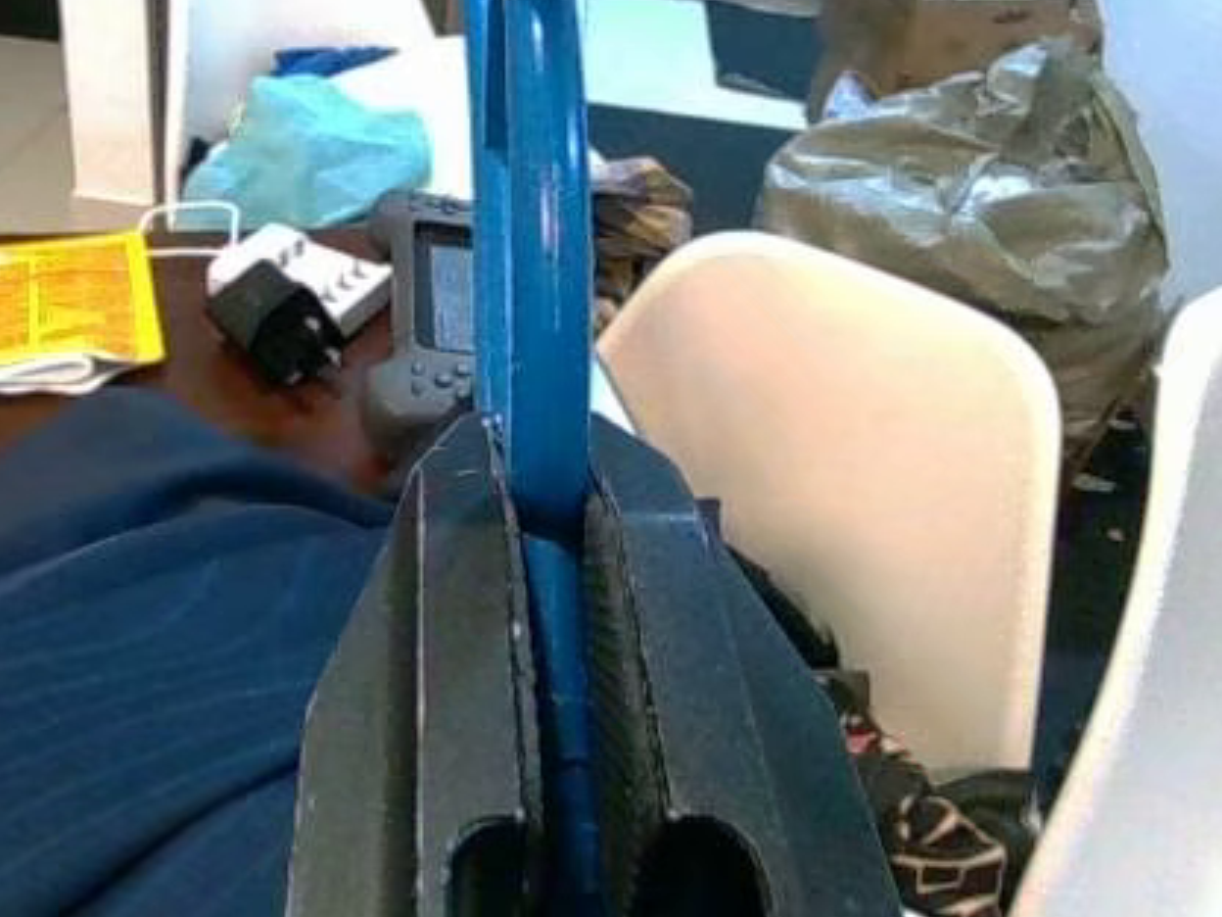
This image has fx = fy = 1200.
Is the width of the white chair at 832,457 above 11 cm? Return JSON.
Answer: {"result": true}
